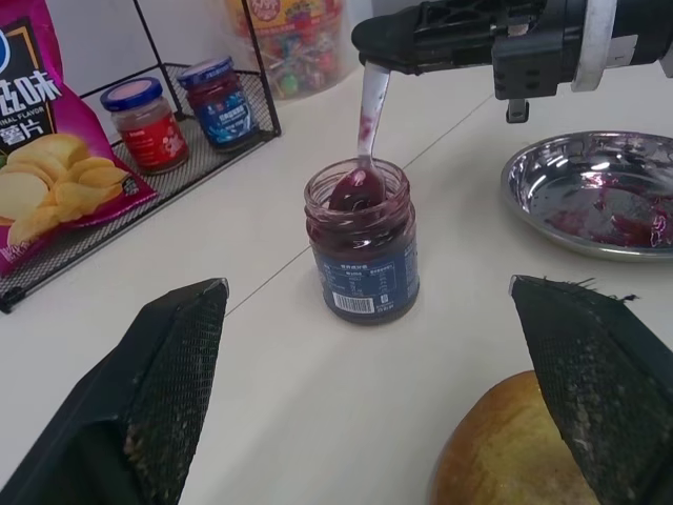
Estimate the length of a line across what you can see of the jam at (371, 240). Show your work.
Real span ≈ 5.3 cm
Edge pixels: (311, 244), (415, 238)
Span in the image = sqrt((415 - 311)^2 + (244 - 238)^2) = 104 px
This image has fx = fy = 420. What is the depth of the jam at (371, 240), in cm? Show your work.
Depth = focal length * real span / span in the image = 420 * 5.3 / 104 = 21.4 cm
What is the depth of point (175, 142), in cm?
42.6
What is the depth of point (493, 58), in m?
0.176
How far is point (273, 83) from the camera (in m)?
0.529
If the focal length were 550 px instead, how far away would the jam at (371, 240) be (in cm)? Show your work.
Depth = focal length * real span / span in the image = 550 * 5.3 / 104 = 28.0 cm
